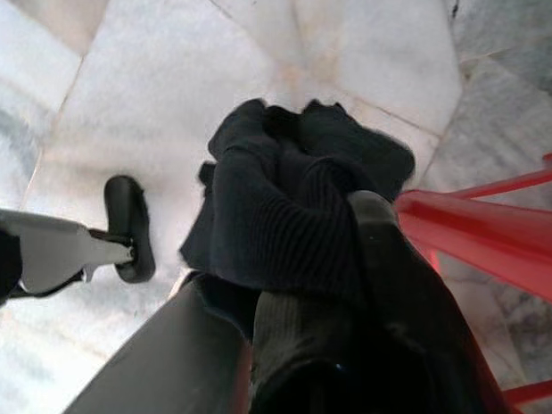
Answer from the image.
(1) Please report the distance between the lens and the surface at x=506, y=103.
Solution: The distance from the camera to the surface at x=506, y=103 comes out to 62.8 cm.
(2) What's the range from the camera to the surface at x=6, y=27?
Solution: The distance from the camera to the surface at x=6, y=27 is 62.0 cm.
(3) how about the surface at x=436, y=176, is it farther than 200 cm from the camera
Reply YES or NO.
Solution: NO
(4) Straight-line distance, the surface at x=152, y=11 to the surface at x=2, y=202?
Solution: A string stretched from the surface at x=152, y=11 to the surface at x=2, y=202 would measure 43.0 cm.
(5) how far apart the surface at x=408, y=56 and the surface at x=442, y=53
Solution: The 3D distance between the surface at x=408, y=56 and the surface at x=442, y=53 comes to 6.0 cm.
